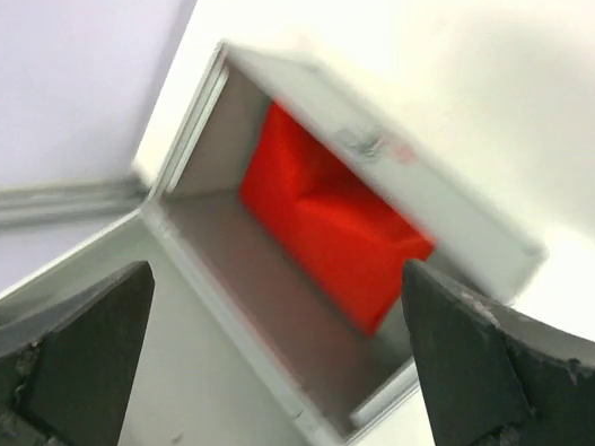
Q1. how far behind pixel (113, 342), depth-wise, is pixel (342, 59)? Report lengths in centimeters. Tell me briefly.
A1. In this image, pixel (342, 59) is behind pixel (113, 342) by roughly 26.7 cm.

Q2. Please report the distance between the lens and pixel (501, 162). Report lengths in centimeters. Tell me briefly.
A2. Seen from the camera, pixel (501, 162) lies at a depth of 31.9 cm.

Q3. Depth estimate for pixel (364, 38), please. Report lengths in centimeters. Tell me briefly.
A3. The distance from the camera to pixel (364, 38) is 36.5 cm.

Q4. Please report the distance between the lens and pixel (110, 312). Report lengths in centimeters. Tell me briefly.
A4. In camera coordinates, pixel (110, 312) has a depth of 11.0 cm.

